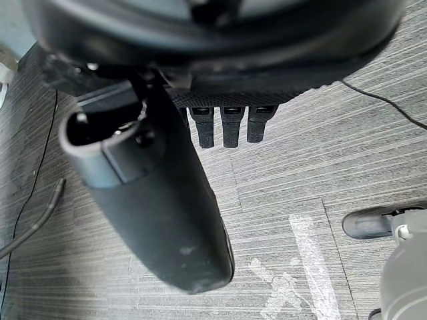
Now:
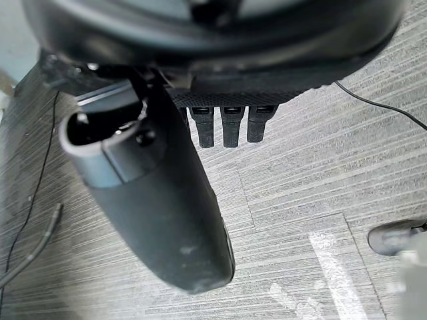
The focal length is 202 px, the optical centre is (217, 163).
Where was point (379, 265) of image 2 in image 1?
[350, 247]
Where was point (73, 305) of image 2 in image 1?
[75, 272]
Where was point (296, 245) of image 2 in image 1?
[277, 225]
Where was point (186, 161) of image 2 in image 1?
on the gripper
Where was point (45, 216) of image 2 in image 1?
[48, 189]
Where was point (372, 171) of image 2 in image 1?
[353, 160]
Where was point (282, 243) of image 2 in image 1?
[265, 223]
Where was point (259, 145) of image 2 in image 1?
hidden
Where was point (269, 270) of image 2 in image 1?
[251, 247]
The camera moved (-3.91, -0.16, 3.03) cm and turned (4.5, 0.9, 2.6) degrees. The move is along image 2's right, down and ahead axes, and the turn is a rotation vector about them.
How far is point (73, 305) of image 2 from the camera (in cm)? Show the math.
In image 1: (75, 272)
Lens distortion: small
Corrected for the turn = (75, 272) rotated by (-4.5, -0.9, -2.6) degrees = (69, 302)
Parallax in x = 69 - 73 = -4 px, too small to triangulate
Depth by eye: about 90.9 cm
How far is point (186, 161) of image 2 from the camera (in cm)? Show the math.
In image 1: it moves with the camera, so can't triangulate
Depth by eye: about 6.7 cm
